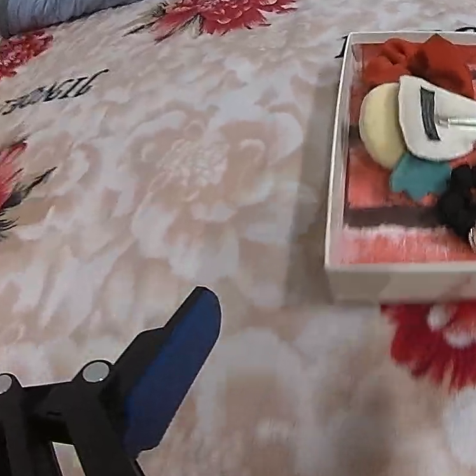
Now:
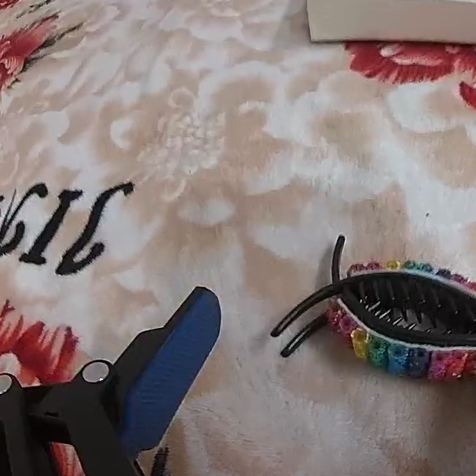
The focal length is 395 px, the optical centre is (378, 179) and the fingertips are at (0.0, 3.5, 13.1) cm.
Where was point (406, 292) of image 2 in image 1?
out of view
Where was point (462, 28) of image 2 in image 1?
out of view
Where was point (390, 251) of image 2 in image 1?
out of view
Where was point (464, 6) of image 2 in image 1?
out of view
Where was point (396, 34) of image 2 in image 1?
[449, 297]
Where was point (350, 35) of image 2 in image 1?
[387, 299]
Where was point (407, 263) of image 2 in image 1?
out of view
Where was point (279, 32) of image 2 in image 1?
[289, 272]
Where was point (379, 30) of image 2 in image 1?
[427, 297]
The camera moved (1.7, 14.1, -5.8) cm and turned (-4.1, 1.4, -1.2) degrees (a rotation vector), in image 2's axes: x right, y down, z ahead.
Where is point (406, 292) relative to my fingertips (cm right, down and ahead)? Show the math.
Same point in image 1: out of view, so can't triangulate
Estimated depth ≈ 12.4 cm
Right of the camera ≈ 0.9 cm
Down from the camera ≈ 3.7 cm
Offset = (right, down, depth) - fingertips = (0.9, 3.7, 12.4) - (0.0, 3.5, 13.1) = (0.9, 0.2, -0.7) cm
Between the fingers? yes
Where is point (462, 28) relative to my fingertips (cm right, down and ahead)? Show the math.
Same point in image 1: out of view, so can't triangulate
Estimated depth ≈ 24.4 cm
Right of the camera ≈ 5.6 cm
Down from the camera ≈ -10.0 cm
Offset = (right, down, depth) - fingertips = (5.6, -10.0, 24.4) - (0.0, 3.5, 13.1) = (5.6, -13.5, 11.3) cm
Between the fingers? no
